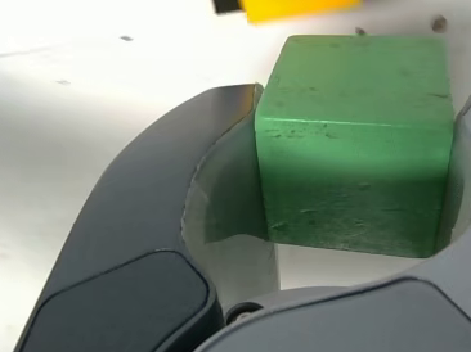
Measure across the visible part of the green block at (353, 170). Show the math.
Actual size ≈ 5.3 cm
Edges: (352, 251), (356, 35)
Size in the image = sqrt((356 - 352)^2 + (251 - 35)^2) = 216 px
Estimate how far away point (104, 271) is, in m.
0.074
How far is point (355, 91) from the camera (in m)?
0.109
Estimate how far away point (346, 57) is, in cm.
12.1
